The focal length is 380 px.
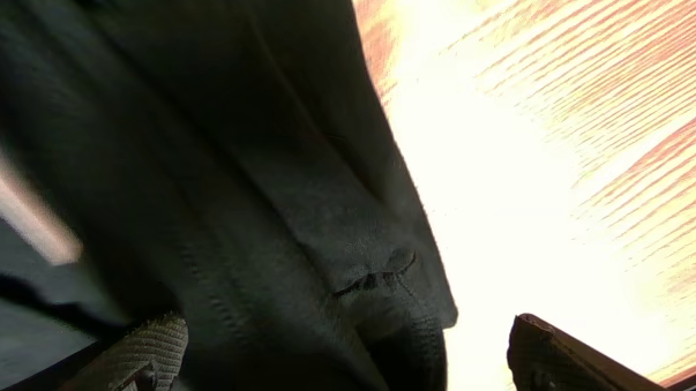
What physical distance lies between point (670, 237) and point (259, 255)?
21.4cm

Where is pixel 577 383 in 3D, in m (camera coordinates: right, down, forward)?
(0.043, 0.035, 0.069)

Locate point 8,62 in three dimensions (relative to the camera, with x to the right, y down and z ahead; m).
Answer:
(-0.105, -0.041, 0.114)

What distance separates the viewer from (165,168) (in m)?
0.135

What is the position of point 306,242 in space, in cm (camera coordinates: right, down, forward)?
(-1.8, 2.0, 16.0)

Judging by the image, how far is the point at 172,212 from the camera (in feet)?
0.456

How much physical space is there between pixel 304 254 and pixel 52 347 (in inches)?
4.30

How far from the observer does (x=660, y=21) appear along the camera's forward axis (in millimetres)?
147

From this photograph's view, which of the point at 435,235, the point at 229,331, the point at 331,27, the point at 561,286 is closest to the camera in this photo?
the point at 331,27

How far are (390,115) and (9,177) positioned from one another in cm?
14.0

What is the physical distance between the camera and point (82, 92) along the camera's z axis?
121 millimetres

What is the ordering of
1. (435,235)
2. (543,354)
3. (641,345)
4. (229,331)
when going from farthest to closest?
1. (641,345)
2. (435,235)
3. (229,331)
4. (543,354)

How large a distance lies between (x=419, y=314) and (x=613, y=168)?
11.7 centimetres

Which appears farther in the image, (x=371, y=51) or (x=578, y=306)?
(x=578, y=306)

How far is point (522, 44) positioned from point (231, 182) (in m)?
0.125

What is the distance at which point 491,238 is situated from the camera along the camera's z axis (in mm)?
188

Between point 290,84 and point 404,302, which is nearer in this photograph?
point 290,84

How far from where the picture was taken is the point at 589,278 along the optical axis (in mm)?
207

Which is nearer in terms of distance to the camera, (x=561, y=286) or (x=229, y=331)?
(x=229, y=331)

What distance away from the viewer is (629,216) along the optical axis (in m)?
0.190

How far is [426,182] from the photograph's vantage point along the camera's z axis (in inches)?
6.68

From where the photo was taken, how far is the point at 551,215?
18.5 centimetres

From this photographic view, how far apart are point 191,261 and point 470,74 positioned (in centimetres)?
13.3
